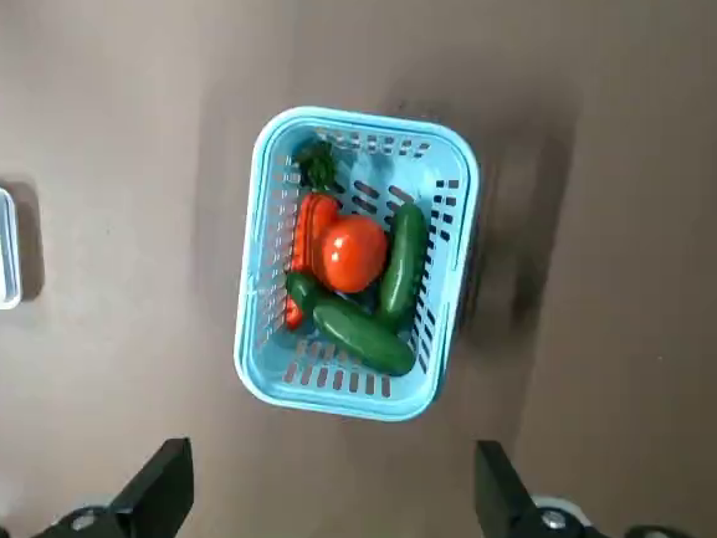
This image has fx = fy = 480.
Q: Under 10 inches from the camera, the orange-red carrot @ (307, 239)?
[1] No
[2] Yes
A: [1]
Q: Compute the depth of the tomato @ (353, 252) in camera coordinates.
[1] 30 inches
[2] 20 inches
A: [2]
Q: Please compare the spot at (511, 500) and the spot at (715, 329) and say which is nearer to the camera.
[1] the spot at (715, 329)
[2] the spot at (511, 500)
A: [2]
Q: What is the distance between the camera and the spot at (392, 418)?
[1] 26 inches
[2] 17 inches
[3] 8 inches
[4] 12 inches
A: [2]
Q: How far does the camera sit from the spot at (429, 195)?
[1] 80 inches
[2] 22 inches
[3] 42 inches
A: [2]
